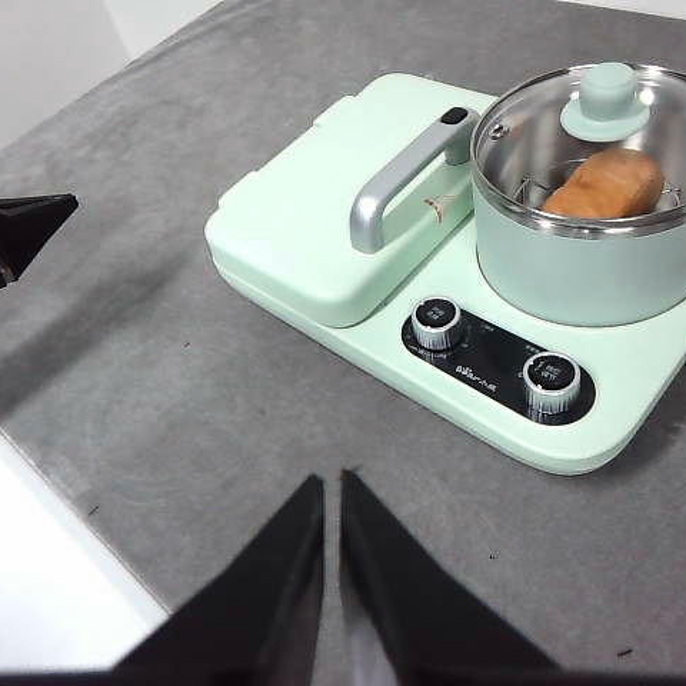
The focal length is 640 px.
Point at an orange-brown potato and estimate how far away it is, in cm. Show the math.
Position in the image: (618, 185)
Edges: (565, 183), (662, 183)
Span in the image = 662 - 565 = 97 px
True span ~ 5.8 cm
Distance = focal length * true span / span in the image = 640 * 5.8 / 97 = 38.3 cm
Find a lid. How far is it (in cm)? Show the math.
Position in the image: (566, 115)
Edges: (608, 63), (608, 236)
Span in the image = 236 - 63 = 173 px
True span ~ 10.4 cm
Distance = focal length * true span / span in the image = 640 * 10.4 / 173 = 38.5 cm
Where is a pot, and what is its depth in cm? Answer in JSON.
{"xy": [582, 272], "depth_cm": 38.7}
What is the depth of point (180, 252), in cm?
65.0
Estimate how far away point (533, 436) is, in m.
0.387
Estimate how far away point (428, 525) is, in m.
0.422
